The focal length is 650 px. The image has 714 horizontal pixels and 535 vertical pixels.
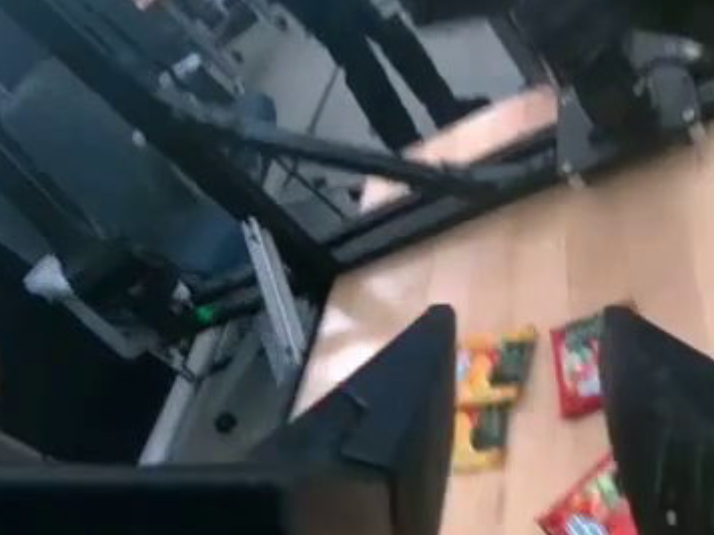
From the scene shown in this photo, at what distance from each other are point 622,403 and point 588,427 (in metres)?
0.326

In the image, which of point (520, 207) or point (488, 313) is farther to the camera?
point (520, 207)

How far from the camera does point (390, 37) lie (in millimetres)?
2107

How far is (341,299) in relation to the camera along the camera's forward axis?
0.695m

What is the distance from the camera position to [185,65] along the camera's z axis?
293.4cm

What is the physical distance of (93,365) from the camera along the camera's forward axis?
2.560m

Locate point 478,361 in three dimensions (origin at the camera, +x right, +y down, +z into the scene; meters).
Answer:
(0.092, 0.071, 0.483)

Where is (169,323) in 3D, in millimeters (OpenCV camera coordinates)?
(-230, 70, 873)

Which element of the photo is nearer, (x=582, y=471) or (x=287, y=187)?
(x=582, y=471)

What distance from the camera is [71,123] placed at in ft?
7.698

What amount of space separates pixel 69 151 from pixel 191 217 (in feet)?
1.504

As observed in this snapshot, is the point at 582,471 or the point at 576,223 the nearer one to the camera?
the point at 582,471

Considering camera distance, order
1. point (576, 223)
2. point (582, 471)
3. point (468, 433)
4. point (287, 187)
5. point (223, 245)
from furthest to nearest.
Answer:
point (223, 245)
point (287, 187)
point (576, 223)
point (468, 433)
point (582, 471)

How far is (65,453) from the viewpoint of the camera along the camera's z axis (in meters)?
2.385

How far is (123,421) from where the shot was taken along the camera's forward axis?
2591 millimetres

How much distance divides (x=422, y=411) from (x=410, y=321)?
0.512m

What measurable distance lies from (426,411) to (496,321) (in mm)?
439

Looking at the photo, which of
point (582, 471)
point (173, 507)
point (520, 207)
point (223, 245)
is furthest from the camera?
point (223, 245)

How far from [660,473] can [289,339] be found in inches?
23.85

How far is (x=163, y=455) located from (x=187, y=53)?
184.9 centimetres

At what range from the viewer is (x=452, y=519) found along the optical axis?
16.47 inches

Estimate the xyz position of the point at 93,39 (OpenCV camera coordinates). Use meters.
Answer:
(-0.219, -0.193, 0.582)

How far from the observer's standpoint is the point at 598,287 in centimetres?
45.5
